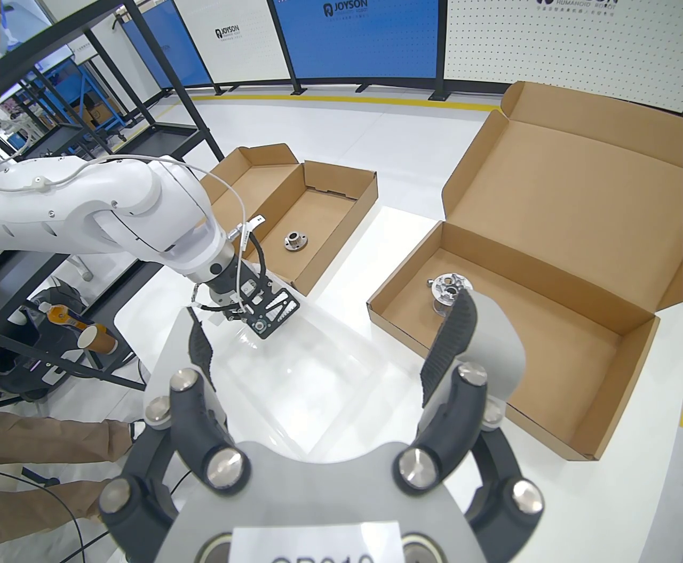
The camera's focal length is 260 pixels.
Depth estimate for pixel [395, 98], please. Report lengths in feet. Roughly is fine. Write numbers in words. six feet
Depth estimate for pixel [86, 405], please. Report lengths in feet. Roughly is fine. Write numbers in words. four feet
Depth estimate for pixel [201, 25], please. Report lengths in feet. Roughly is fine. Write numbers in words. seven feet
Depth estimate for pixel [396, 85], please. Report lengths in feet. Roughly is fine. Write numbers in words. six feet
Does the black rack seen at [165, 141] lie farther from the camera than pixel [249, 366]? yep
